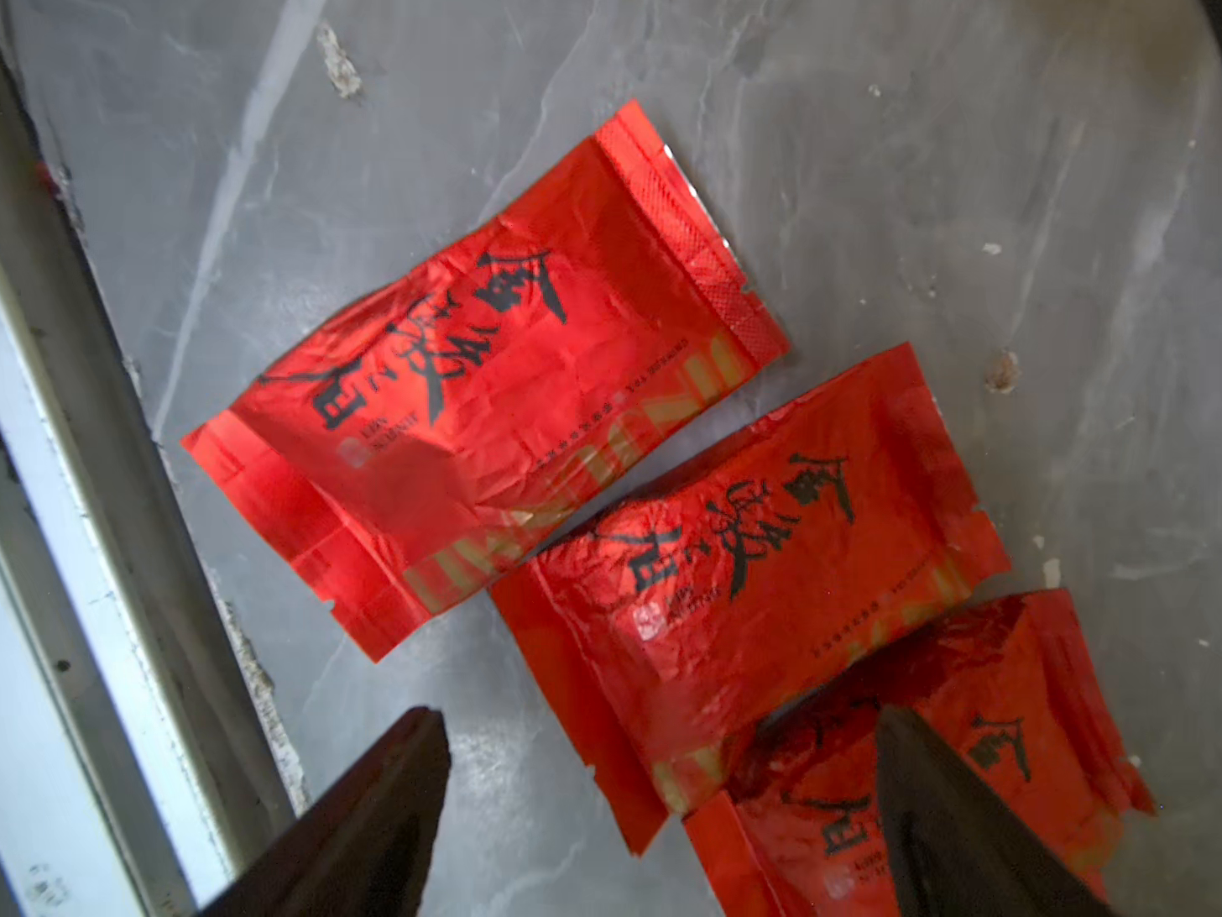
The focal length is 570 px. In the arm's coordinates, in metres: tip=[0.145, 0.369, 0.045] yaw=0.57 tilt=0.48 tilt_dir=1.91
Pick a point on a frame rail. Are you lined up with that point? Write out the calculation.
Frame rail: at (3, 432)
Where the gripper would land: (646, 695)
Offset right in the image ≈ -0.131 m
Offset up in the image ≈ 0.046 m
Image right, in the arm's axes = (cos(yaw), sin(yaw)) = (cos(0.57), sin(0.57)) = (0.842, 0.540)
Image up, in the arm's axes = (-sin(yaw), cos(yaw)) = (-0.540, 0.842)
Move = offset right × image right + offset up × image up = -0.131 × (0.842, 0.540) + 0.046 × (-0.540, 0.842) = (-0.135, -0.032) m
Target = tip + move = (0.145, 0.369) + (-0.135, -0.032) = (0.010, 0.337) m
Length of the move = √((-0.135)² + (-0.032)²) = 0.139 m
Lined up (within 0.02 m)? 0.139 ≥ 0.02, so no
